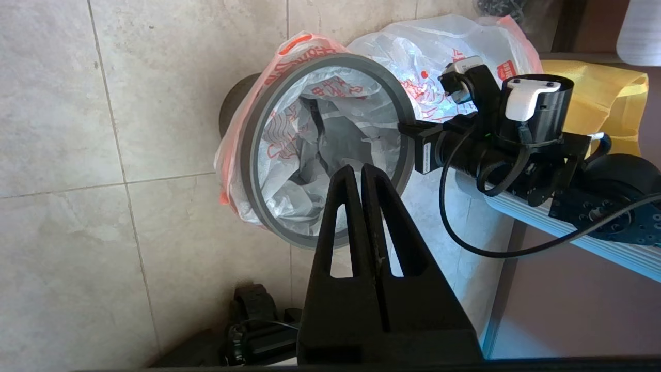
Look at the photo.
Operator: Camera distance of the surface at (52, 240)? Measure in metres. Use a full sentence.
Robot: The z-distance from the camera to the surface at (52, 240) is 0.569 metres.
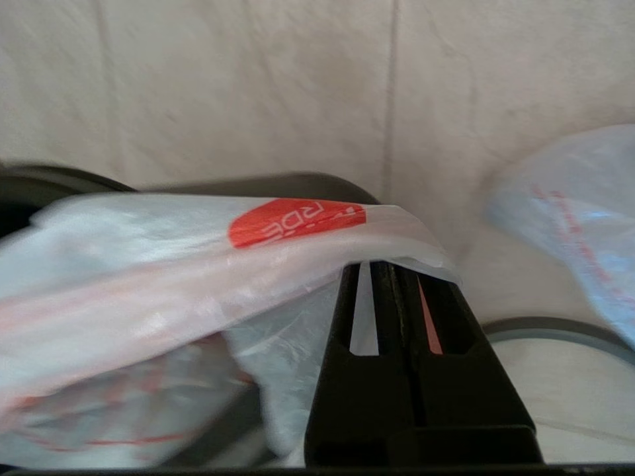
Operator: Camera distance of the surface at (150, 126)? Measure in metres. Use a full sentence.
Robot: The z-distance from the camera to the surface at (150, 126) is 0.448 metres.
